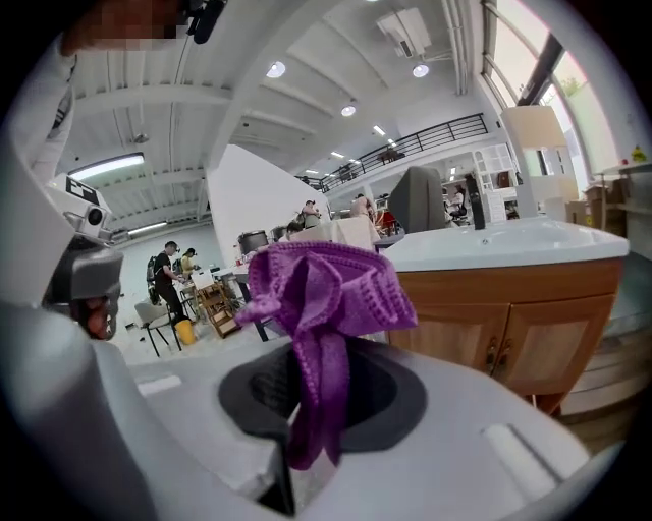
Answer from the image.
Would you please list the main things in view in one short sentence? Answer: There is a purple cloth held by a gripper, a wooden cabinet with a white sink top, a chair, a yellow bucket, several people, ceiling lights and a railing.
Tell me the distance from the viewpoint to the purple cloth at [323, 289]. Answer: ~9.2 cm
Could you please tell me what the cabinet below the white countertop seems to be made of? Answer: Brown wood
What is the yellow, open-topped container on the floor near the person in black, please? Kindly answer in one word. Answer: Bucket
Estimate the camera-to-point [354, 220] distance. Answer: ~143.7 cm
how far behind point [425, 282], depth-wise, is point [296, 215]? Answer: ~427.0 cm
